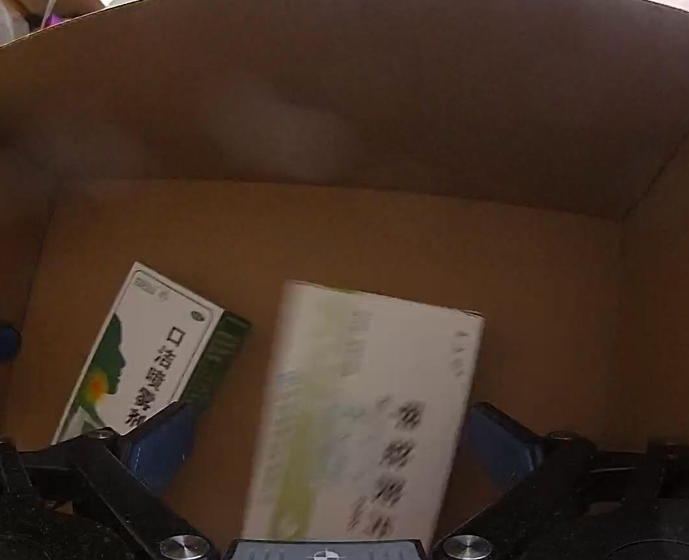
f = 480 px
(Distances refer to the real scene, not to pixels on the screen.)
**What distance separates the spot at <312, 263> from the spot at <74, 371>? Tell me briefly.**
Somewhere around 5.9in.

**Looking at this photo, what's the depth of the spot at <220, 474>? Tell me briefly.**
About 7.9in.

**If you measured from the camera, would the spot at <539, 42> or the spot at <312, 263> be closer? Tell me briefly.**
Pretty sure it's the spot at <539, 42>.

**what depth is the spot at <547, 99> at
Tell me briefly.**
The camera is 5.3in from the spot at <547, 99>.

